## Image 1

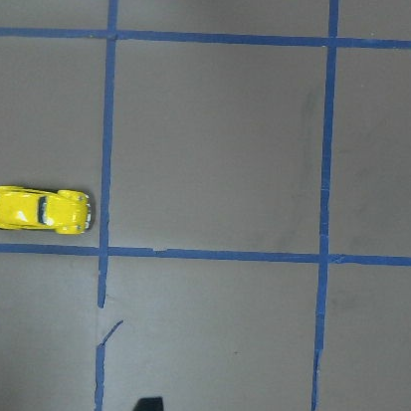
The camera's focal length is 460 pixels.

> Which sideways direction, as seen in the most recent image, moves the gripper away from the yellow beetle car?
right
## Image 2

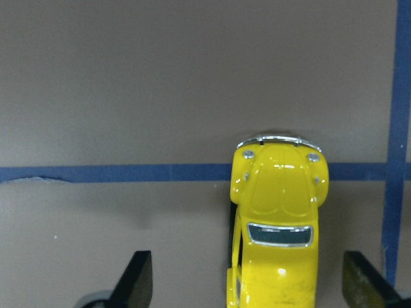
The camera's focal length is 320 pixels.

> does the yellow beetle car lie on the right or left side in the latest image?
right
